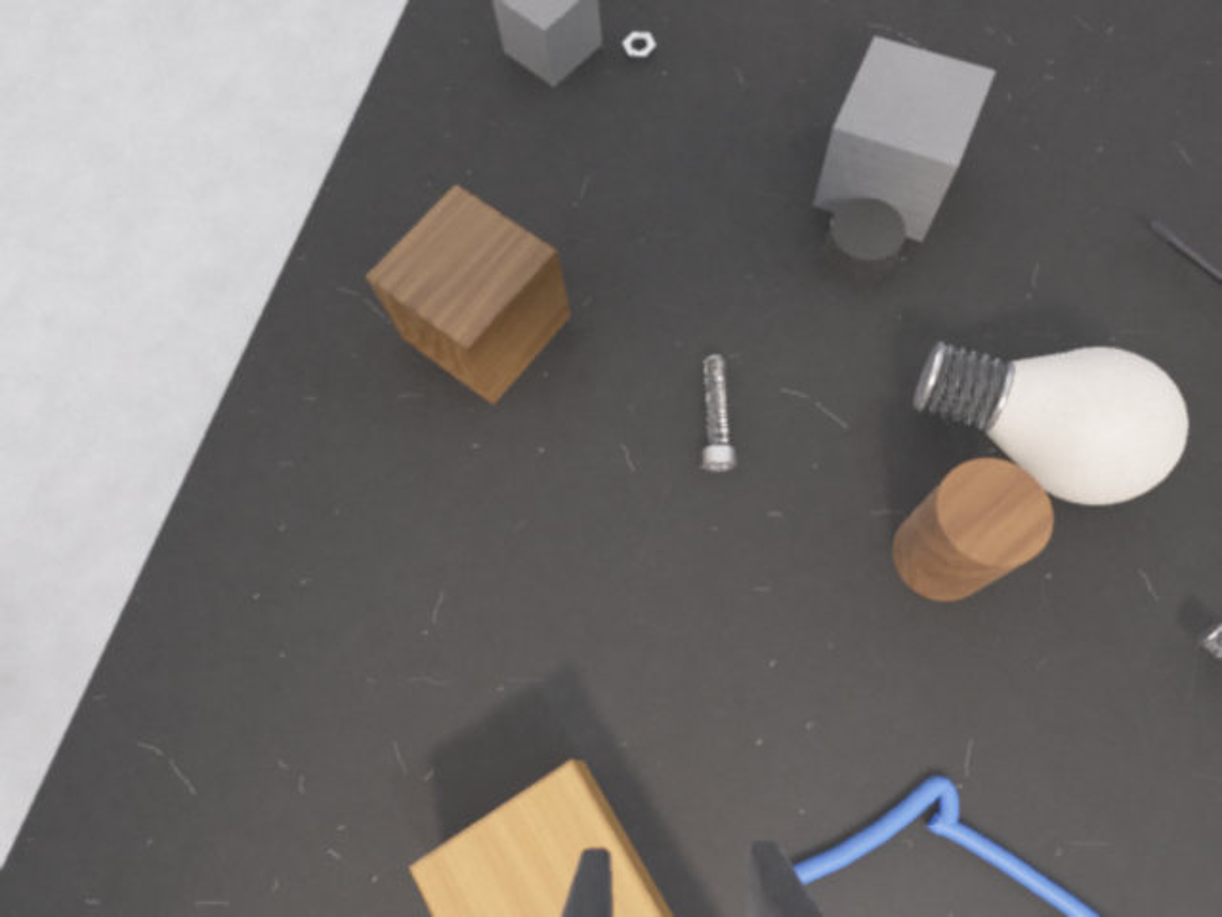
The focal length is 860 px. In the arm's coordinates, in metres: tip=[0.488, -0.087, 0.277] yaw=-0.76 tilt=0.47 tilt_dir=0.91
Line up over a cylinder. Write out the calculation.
Cylinder: pixel (972, 530)
Where the gripper would land: (672, 820)
Offset right in the image ≈ 0.095 m
Offset up in the image ≈ 0.079 m
Image right, in the arm's axes = (cos(yaw), sin(yaw)) = (cos(-0.76), sin(-0.76)) = (0.725, -0.689)
Image up, in the arm's axes = (-sin(yaw), cos(yaw)) = (0.689, 0.725)
Move = offset right · image right + offset up · image up = 0.095 · (0.725, -0.689) + 0.079 · (0.689, 0.725) = (0.123, -0.008) m
New position = tip + move = (0.488, -0.087) + (0.123, -0.008) = (0.611, -0.095) m
Distance to move = √(0.123² + (-0.008)²) = 0.123 m
Lined up before moving (within 0.02 m)? 0.123 ≥ 0.02, so no
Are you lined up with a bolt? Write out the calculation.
Bolt: pixel (716, 417)
Where the gripper would land: (672, 820)
Offset right in the image ≈ 0.025 m
Offset up in the image ≈ 0.140 m
Image right, in the arm's axes = (cos(yaw), sin(yaw)) = (cos(-0.76), sin(-0.76)) = (0.725, -0.689)
Image up, in the arm's axes = (-sin(yaw), cos(yaw)) = (0.689, 0.725)
Move = offset right · image right + offset up · image up = 0.025 · (0.725, -0.689) + 0.140 · (0.689, 0.725) = (0.115, 0.084) m
New position = tip + move = (0.488, -0.087) + (0.115, 0.084) = (0.603, -0.003) m
Distance to move = √(0.115² + 0.084²) = 0.142 m
Lined up (within 0.02 m)? 0.142 ≥ 0.02, so no
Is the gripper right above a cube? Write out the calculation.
Cube: pixel (474, 293)
Where the gripper would land: (672, 820)
Offset right in the image ≈ -0.058 m
Offset up in the image ≈ 0.176 m
Image right, in the arm's axes = (cos(yaw), sin(yaw)) = (cos(-0.76), sin(-0.76)) = (0.725, -0.689)
Image up, in the arm's axes = (-sin(yaw), cos(yaw)) = (0.689, 0.725)
Move = offset right · image right + offset up · image up = -0.058 · (0.725, -0.689) + 0.176 · (0.689, 0.725) = (0.079, 0.168) m
New position = tip + move = (0.488, -0.087) + (0.079, 0.168) = (0.567, 0.081) m
Distance to move = √(0.079² + 0.168²) = 0.186 m
Lined up (within 0.02 m)? 0.186 ≥ 0.02, so no
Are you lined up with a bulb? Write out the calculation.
Bulb: pixel (1066, 417)
Where the gripper would land: (672, 820)
Offset right in the image ≈ 0.134 m
Offset up in the image ≈ 0.118 m
Image right, in the arm's axes = (cos(yaw), sin(yaw)) = (cos(-0.76), sin(-0.76)) = (0.725, -0.689)
Image up, in the arm's axes = (-sin(yaw), cos(yaw)) = (0.689, 0.725)
Move = offset right · image right + offset up · image up = 0.134 · (0.725, -0.689) + 0.118 · (0.689, 0.725) = (0.178, -0.007) m
New position = tip + move = (0.488, -0.087) + (0.178, -0.007) = (0.666, -0.094) m
Distance to move = √(0.178² + (-0.007)²) = 0.178 m
Lined up (within 0.02 m)? 0.178 ≥ 0.02, so no
